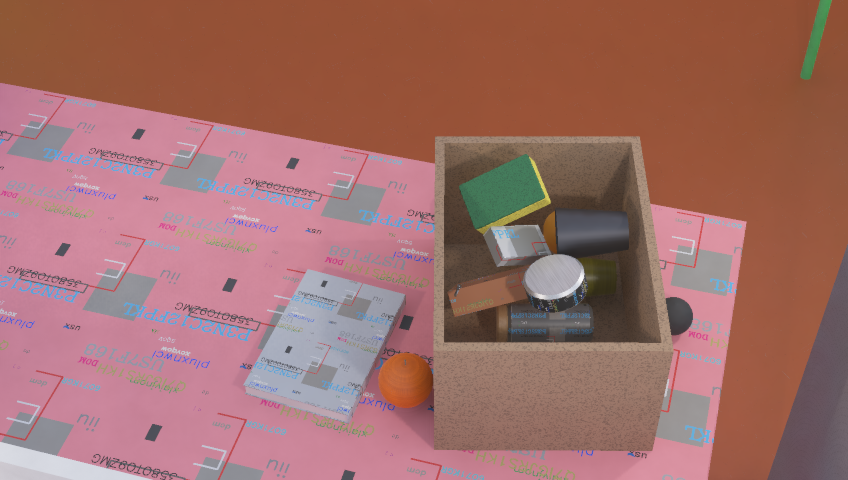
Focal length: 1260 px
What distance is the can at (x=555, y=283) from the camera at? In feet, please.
5.6ft from the camera.

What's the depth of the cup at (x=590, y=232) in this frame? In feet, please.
It's roughly 5.7ft from the lens.

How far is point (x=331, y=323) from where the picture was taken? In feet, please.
6.1ft from the camera.

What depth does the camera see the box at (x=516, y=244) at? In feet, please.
Maybe 5.9ft.

